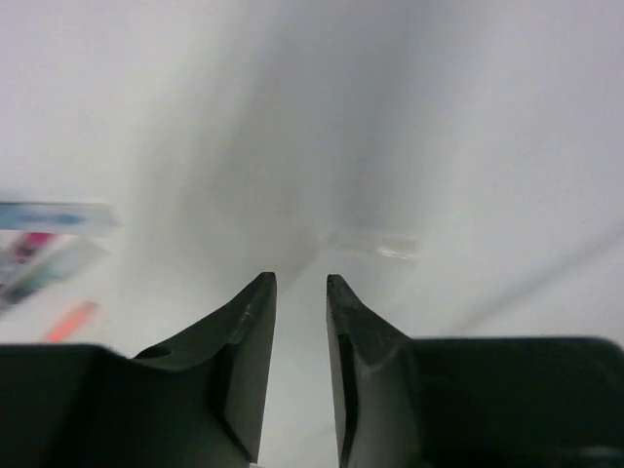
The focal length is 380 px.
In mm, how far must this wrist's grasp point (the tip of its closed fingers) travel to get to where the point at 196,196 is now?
53

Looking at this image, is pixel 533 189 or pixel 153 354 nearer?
pixel 153 354

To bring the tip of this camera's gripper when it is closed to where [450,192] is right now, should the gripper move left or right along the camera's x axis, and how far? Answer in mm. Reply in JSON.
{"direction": "right", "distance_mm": 54}

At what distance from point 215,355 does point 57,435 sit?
4.0 centimetres

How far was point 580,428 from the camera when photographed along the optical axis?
3.1 centimetres

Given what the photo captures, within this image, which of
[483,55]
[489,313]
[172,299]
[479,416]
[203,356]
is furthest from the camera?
[172,299]

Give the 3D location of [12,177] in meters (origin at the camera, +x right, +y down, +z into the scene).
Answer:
(-0.125, -0.025, 0.155)

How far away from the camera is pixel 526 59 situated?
0.335 feet

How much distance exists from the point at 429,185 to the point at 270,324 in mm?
76

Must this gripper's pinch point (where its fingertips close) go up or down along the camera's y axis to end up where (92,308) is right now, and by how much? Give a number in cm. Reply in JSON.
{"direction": "down", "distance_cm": 2.4}

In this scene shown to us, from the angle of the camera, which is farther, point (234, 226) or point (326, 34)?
point (234, 226)

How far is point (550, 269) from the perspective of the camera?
0.157 m

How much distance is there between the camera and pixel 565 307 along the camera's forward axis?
6.81 inches

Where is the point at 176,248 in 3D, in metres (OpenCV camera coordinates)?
(-0.063, 0.004, 0.175)

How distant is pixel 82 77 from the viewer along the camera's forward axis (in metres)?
0.120

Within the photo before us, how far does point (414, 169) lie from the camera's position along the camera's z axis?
0.429 ft

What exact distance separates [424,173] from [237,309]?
3.04 inches

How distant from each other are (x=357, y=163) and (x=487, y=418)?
0.357 ft

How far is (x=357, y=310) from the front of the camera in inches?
4.06

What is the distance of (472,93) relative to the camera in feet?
0.362

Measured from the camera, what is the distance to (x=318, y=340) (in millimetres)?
219

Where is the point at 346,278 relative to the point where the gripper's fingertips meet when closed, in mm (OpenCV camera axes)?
(21, 2, 27)

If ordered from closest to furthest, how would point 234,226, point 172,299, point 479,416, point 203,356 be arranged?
1. point 479,416
2. point 203,356
3. point 234,226
4. point 172,299

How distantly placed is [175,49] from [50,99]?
0.052m

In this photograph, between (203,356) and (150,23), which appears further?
(150,23)

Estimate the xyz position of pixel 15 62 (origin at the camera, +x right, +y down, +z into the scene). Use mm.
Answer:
(-95, -56, 120)

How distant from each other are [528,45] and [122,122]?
5.02 inches
